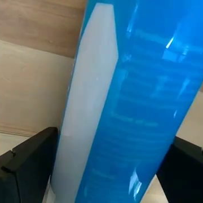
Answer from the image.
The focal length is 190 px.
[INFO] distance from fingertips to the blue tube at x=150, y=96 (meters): 0.05
